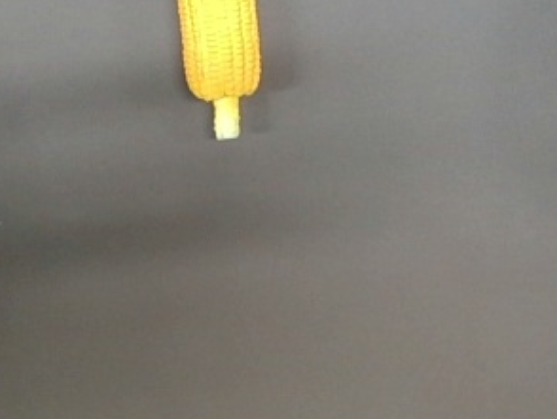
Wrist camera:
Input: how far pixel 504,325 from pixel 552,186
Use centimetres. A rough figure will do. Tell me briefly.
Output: 11 centimetres
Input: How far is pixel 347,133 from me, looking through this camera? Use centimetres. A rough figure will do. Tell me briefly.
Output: Roughly 52 centimetres.
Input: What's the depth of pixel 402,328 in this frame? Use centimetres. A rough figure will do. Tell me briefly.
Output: 57 centimetres from the camera.
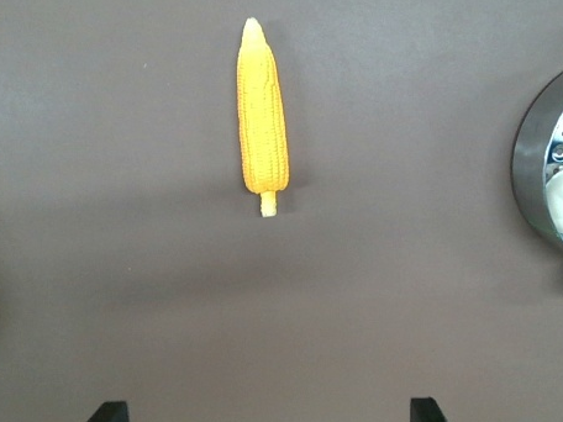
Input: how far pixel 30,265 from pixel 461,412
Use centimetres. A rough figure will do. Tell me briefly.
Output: 59 centimetres
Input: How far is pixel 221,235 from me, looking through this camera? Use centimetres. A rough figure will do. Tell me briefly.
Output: Roughly 58 centimetres.
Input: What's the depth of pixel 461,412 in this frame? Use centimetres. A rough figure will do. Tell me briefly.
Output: 61 centimetres from the camera.
